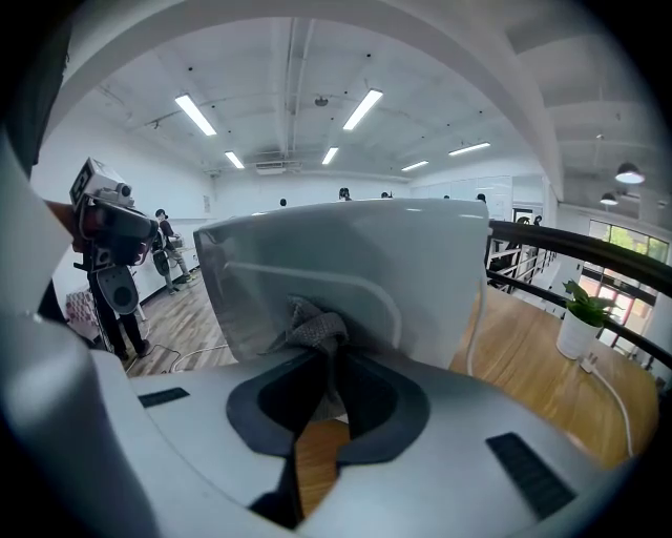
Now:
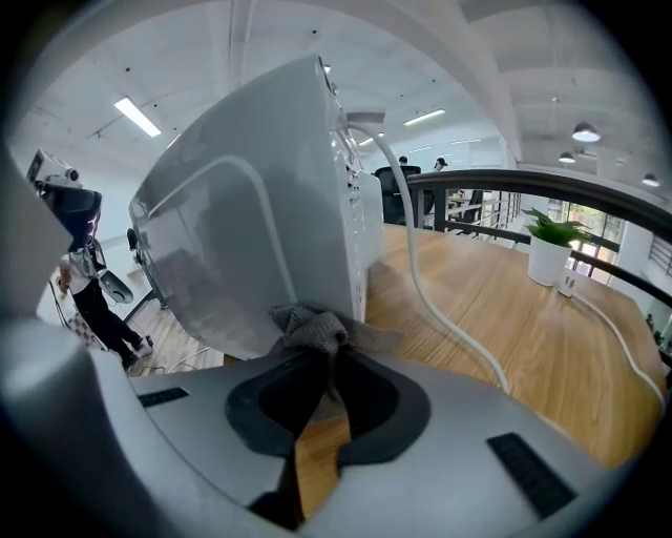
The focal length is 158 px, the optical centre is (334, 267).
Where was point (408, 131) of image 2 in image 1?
[452, 161]
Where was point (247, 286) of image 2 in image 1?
hidden
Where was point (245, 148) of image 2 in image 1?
[385, 275]
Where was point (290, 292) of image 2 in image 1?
hidden
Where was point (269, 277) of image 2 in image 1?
hidden
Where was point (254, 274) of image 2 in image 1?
hidden
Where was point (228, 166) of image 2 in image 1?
[359, 281]
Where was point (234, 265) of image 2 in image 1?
hidden
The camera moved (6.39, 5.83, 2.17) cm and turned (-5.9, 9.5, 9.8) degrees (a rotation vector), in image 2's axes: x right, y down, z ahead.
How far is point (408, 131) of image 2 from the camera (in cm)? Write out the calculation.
Same point in image 1: (452, 161)
Lens distortion: too large to triangulate
Depth ≈ 400.2 cm
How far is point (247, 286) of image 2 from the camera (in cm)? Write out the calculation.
Same point in image 1: hidden, so can't triangulate
Depth ≈ 12.3 cm
